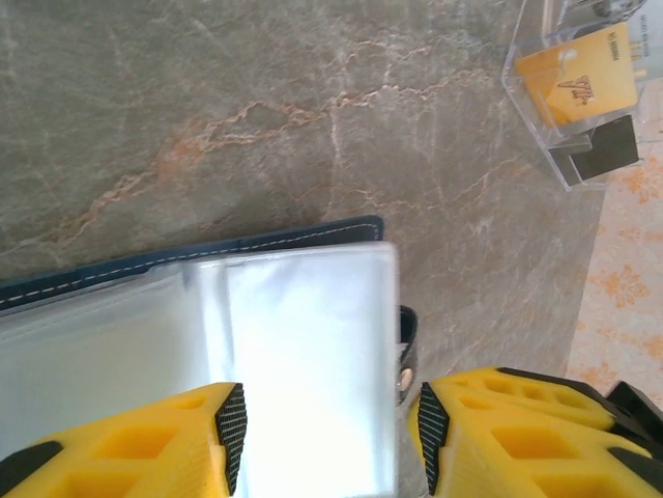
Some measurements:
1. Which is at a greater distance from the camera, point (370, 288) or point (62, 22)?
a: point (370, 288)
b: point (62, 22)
a
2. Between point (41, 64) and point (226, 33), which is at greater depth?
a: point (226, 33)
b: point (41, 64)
a
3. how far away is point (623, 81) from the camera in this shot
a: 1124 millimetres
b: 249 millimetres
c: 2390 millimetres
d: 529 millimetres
b
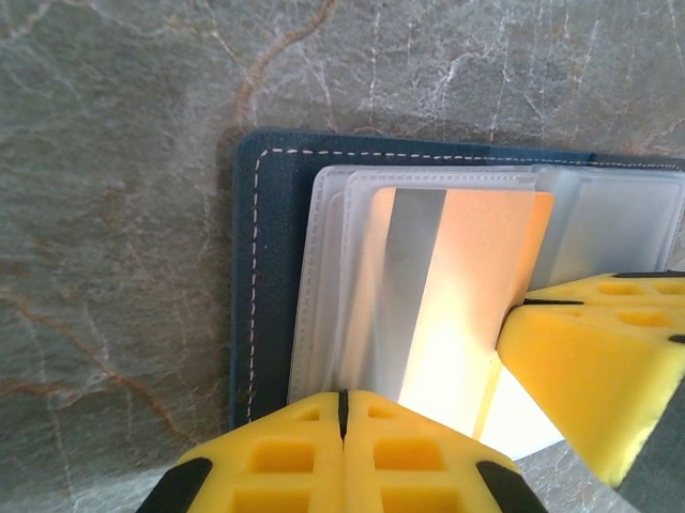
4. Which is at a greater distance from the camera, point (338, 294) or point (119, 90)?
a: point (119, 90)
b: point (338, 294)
b
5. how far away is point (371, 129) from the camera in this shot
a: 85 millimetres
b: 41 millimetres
a
